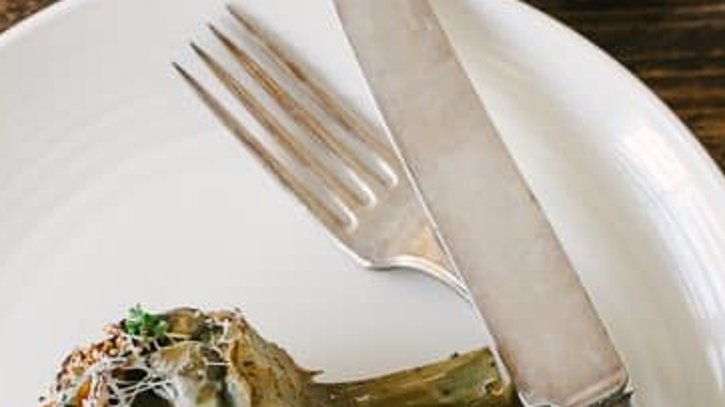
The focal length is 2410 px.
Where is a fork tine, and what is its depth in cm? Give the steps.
Pixel: (303, 115)
Endpoints: (209, 27), (385, 185)
Size in pixels = √((385 − 209)² + (185 − 27)²) = 237 px
Actual size ≈ 5.6 cm
Depth = focal length × actual size ÷ size in pixels = 2410 × 5.6 ÷ 237 = 56.9 cm
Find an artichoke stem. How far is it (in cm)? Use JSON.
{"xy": [405, 405], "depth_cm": 54.6}
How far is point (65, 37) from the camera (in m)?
0.578
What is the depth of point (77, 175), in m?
0.587
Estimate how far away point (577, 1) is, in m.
0.602
